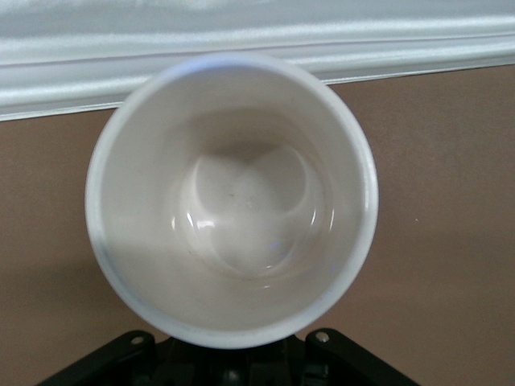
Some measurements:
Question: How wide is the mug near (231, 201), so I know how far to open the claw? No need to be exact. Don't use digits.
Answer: Ten centimetres.

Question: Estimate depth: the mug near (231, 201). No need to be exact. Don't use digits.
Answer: Nineteen centimetres.

